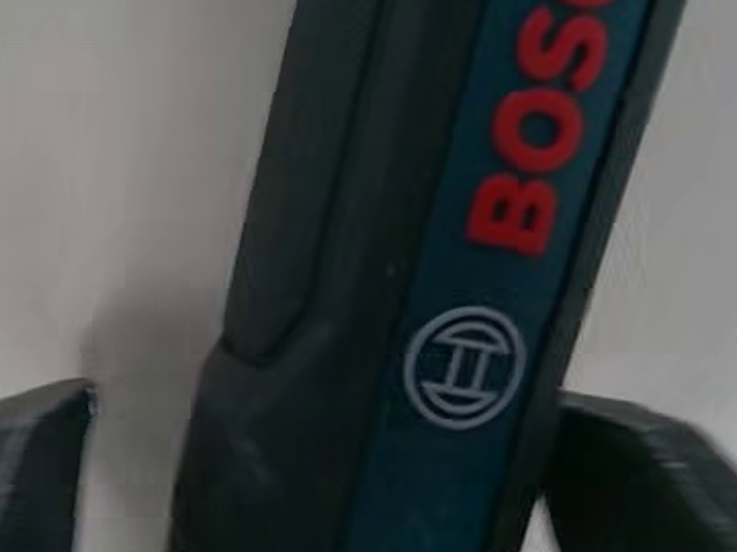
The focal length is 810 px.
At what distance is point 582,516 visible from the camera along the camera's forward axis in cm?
9.1

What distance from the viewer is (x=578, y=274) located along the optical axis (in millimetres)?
74

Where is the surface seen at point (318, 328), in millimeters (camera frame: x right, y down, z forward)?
(-5, 5, 73)

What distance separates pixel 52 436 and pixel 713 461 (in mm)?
67

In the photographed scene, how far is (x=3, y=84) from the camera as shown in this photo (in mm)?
83

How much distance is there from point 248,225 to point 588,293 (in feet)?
0.11

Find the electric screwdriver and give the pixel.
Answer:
[422,219]

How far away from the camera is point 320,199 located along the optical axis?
7.2cm

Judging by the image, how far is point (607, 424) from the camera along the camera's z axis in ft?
0.29

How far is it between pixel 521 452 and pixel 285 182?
0.03 metres

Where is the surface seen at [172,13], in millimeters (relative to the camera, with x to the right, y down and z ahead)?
(-21, -28, 86)

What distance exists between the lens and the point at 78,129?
8.6 centimetres

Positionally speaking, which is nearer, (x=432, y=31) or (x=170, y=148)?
(x=432, y=31)

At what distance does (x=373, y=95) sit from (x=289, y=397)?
28 millimetres

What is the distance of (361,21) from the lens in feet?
0.23

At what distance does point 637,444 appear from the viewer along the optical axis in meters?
0.08
